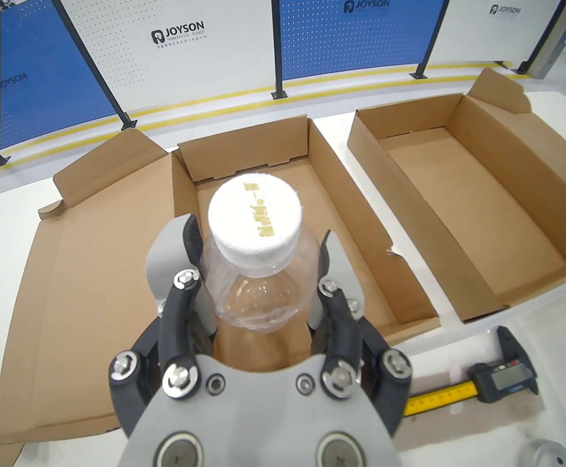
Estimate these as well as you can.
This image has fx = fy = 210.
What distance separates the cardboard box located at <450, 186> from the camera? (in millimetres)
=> 320 mm.
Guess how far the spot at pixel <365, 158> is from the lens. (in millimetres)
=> 335 mm.
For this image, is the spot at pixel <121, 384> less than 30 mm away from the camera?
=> No.
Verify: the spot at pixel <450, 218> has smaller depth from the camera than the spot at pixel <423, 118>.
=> Yes.
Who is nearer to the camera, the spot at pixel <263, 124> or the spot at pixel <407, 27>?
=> The spot at pixel <263, 124>.
